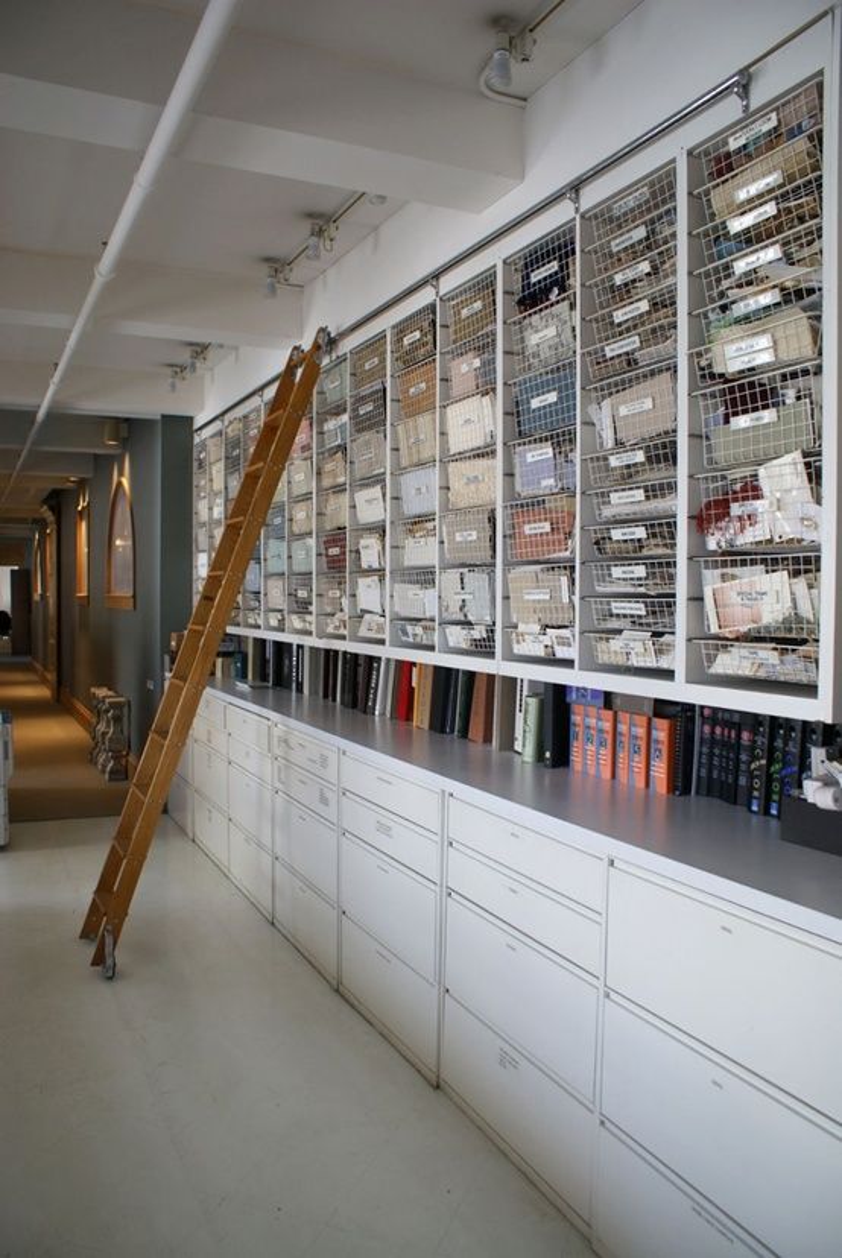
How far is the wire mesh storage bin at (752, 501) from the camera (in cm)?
219.5
